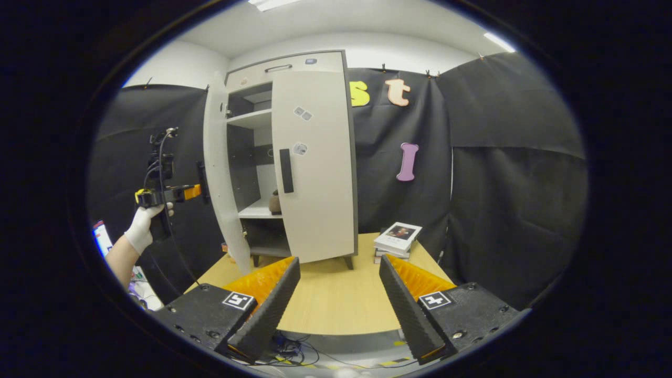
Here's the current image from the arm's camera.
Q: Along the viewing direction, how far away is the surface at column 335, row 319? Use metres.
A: About 0.407m.
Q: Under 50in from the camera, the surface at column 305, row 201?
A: Yes.
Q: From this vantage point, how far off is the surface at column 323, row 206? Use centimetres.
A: About 57.5cm.
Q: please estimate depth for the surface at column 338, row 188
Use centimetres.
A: About 57.7cm.
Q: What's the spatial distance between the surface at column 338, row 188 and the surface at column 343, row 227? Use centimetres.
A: About 17.2cm.
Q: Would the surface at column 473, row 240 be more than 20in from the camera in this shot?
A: Yes.
